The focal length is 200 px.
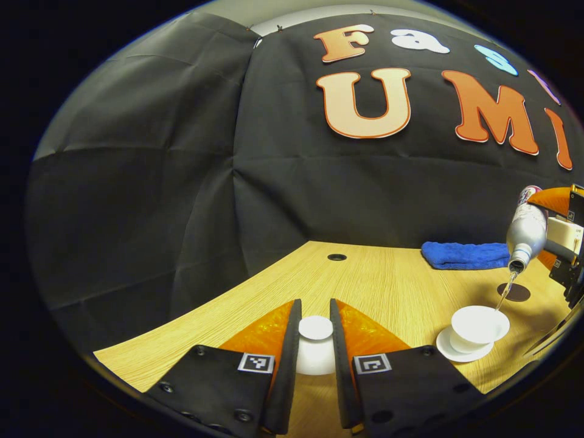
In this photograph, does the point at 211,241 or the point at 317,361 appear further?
the point at 211,241

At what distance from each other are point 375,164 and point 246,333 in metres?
0.593

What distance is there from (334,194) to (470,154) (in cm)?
48.4

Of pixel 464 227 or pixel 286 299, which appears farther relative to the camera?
pixel 464 227

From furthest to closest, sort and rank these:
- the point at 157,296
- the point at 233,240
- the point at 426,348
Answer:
the point at 233,240 > the point at 157,296 > the point at 426,348

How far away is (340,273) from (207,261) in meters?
0.418

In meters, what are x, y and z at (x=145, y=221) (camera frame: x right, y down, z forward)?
(-0.364, 0.005, 0.383)

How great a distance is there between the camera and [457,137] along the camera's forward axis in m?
0.369

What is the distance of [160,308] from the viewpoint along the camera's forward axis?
39.3 cm

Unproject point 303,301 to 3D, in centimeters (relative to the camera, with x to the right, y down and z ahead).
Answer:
(1.7, 16.6, 31.7)

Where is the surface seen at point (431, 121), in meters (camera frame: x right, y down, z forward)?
(0.405, -0.341, 0.401)

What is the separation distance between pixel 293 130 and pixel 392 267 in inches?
23.16

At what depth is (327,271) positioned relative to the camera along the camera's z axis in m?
0.459

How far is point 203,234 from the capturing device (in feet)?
1.870

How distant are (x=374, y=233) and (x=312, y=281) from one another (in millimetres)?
326

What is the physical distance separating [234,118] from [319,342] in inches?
30.85

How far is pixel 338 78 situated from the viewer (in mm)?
498

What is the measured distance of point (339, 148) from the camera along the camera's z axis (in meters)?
0.580

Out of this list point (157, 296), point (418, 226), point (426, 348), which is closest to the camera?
point (426, 348)

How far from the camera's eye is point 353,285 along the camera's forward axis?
375 mm

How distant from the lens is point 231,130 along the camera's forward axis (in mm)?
632

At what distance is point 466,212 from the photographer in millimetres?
423

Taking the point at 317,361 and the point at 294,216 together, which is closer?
the point at 317,361
